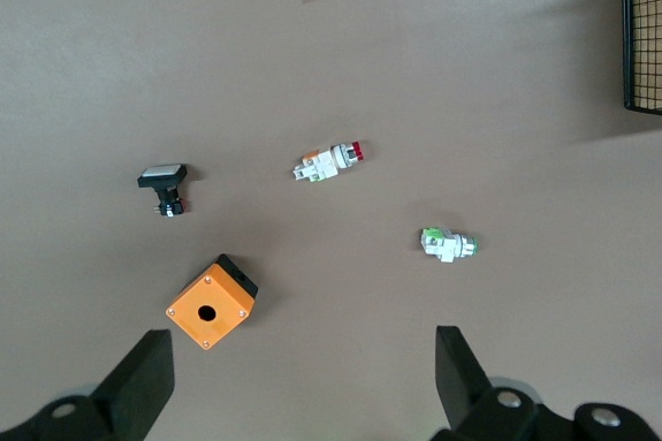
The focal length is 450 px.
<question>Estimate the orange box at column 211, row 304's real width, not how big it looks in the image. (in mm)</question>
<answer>About 97 millimeters.</answer>
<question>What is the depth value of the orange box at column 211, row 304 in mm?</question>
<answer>About 534 millimeters.</answer>
